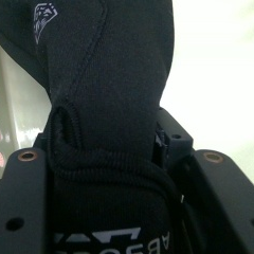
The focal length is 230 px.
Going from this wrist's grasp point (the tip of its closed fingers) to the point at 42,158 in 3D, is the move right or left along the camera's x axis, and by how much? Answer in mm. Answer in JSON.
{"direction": "left", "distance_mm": 21}

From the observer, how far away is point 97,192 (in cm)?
6.6

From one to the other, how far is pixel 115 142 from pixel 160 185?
0.020m

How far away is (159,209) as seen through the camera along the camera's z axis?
0.071m

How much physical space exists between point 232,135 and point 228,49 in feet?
0.175

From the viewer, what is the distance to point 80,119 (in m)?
0.073

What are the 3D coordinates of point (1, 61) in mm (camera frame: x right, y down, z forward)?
(-83, -43, 142)

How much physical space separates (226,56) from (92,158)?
0.118 m

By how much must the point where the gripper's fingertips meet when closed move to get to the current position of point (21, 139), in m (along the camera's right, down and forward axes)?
(-0.059, 0.006, 0.024)

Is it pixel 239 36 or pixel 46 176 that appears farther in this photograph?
pixel 239 36

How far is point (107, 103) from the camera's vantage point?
0.246ft

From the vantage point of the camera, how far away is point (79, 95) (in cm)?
7.4

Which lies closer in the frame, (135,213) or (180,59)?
(135,213)

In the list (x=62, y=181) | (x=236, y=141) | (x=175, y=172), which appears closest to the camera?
(x=62, y=181)

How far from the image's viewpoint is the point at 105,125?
0.074 metres

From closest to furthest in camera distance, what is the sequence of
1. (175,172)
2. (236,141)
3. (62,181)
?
(62,181) → (175,172) → (236,141)

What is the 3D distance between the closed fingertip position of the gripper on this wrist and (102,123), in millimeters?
38

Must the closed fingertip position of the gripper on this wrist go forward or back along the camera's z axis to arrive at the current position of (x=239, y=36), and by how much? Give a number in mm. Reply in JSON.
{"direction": "forward", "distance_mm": 40}

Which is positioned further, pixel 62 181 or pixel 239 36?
pixel 239 36

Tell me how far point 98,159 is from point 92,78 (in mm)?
27

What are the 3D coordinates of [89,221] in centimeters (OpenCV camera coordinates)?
(-1.1, 2.6, 6.3)

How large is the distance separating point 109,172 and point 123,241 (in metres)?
0.020

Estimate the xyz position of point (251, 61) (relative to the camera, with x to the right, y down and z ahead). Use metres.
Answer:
(0.073, -0.039, 0.149)

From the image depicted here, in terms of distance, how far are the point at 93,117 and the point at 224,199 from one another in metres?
0.043

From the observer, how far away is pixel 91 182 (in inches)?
2.61

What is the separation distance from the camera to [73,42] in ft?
0.262

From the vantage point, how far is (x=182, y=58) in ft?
0.485
